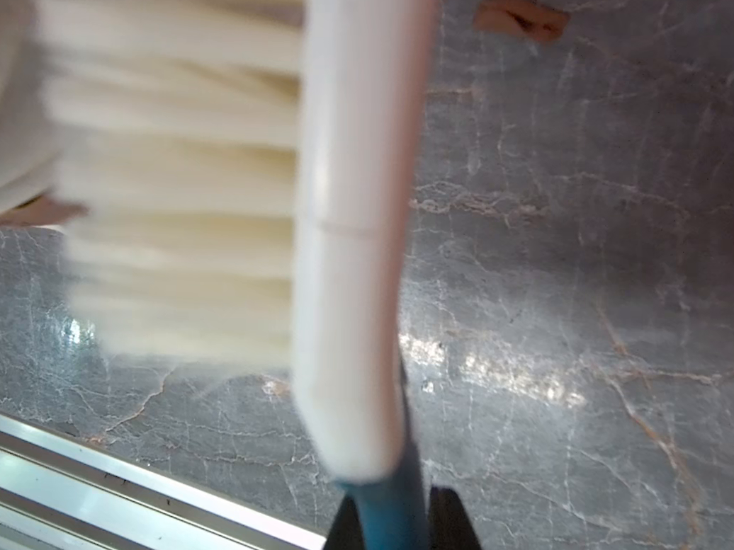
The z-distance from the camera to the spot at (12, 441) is 25.2 centimetres.
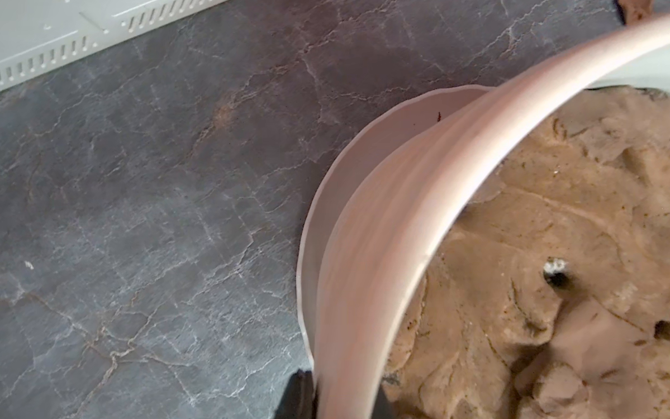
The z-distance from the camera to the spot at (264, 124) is 23.6 centimetres.
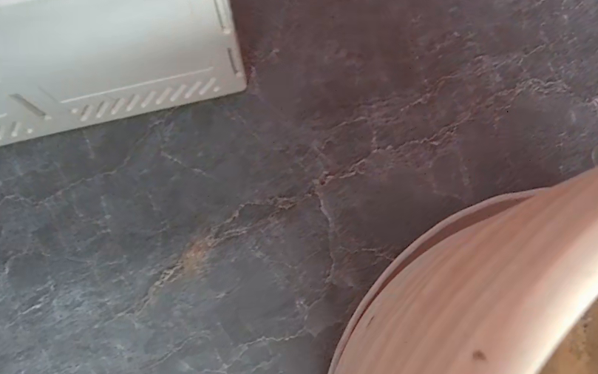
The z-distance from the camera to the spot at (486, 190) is 23.8 centimetres.
